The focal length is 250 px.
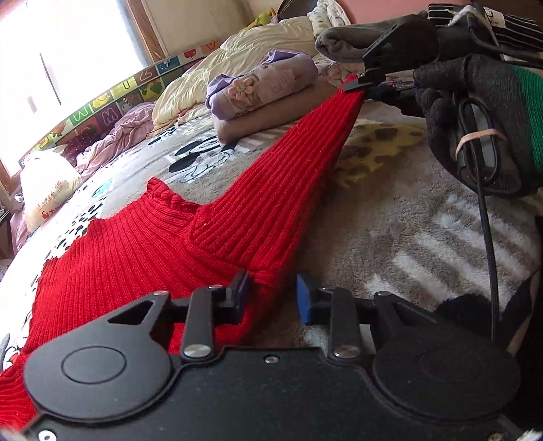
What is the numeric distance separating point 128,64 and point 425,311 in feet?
6.688

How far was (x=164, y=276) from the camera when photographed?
189mm

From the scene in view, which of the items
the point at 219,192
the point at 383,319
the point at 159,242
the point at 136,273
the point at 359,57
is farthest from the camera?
the point at 359,57

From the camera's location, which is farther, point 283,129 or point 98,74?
point 98,74

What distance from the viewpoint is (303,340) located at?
0.422 ft

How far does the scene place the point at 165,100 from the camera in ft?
3.350

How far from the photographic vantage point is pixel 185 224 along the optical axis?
0.788ft

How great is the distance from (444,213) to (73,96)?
2.059 meters

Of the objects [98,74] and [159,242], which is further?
[98,74]

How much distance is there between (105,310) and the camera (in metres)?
0.179

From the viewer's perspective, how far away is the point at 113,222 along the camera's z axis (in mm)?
331

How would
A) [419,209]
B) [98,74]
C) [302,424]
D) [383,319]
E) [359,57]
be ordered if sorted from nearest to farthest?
[302,424] < [383,319] < [419,209] < [359,57] < [98,74]

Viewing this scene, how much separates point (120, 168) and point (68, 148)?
811 millimetres

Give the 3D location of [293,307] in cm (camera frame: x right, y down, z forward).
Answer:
(1.2, 5.3, 14.4)

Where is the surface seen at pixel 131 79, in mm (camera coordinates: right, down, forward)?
(-948, -933, 1308)

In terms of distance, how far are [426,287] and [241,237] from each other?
12.8 centimetres

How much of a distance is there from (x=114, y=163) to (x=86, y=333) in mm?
1147

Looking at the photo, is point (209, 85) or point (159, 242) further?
point (209, 85)

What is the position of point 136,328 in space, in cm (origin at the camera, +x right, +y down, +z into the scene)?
(-4.2, 3.4, 6.5)

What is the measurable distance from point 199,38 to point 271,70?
1.585 m

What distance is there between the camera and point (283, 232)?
0.549 feet

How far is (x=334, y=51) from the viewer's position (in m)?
0.341

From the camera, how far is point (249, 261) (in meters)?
0.162
